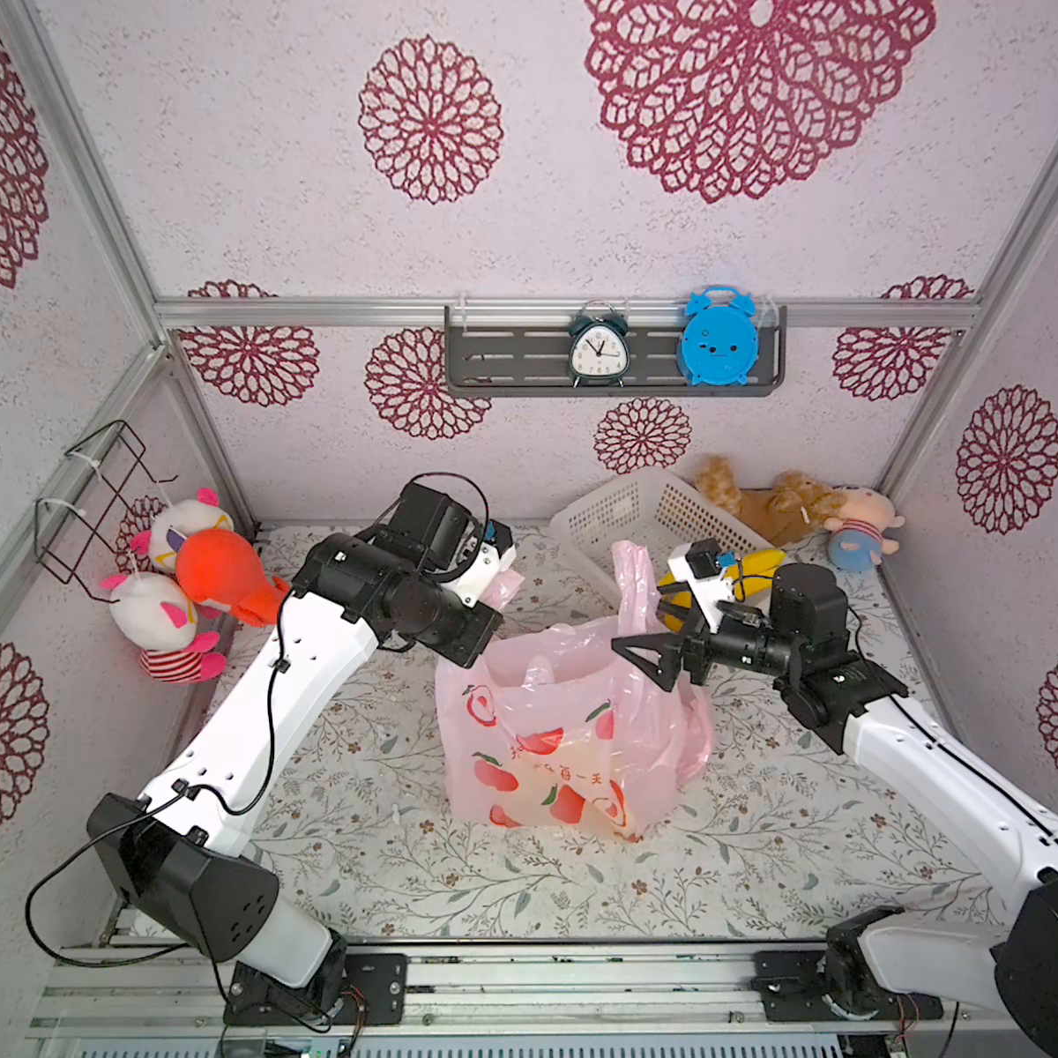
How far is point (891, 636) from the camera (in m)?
1.082
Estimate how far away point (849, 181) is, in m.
0.832
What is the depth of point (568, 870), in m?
0.842
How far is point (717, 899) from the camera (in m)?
0.821
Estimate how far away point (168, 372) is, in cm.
97.6
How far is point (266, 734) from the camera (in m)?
0.440
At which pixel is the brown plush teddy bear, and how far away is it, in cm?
(798, 504), 109.3 cm
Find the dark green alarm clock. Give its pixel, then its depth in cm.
(599, 352), 91.8 cm
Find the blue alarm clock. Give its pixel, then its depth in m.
(719, 337), 0.915 m
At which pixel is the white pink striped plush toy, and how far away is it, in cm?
(151, 611), 83.9 cm
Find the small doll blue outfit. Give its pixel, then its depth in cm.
(856, 542), 112.3 cm
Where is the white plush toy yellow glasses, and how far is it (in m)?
(182, 518), 0.972 m
